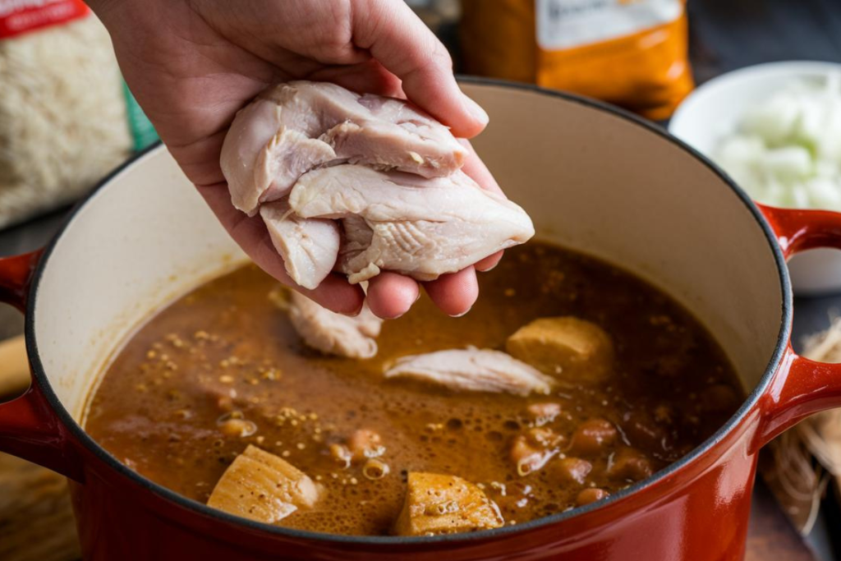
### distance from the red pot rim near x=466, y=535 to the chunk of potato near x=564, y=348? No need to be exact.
Roughly 19 centimetres

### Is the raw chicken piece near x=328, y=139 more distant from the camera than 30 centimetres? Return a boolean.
True

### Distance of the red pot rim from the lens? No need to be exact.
Roughly 49 centimetres

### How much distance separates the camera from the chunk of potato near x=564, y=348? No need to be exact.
Roughly 67 centimetres

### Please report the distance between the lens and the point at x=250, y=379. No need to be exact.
Roughly 67 centimetres

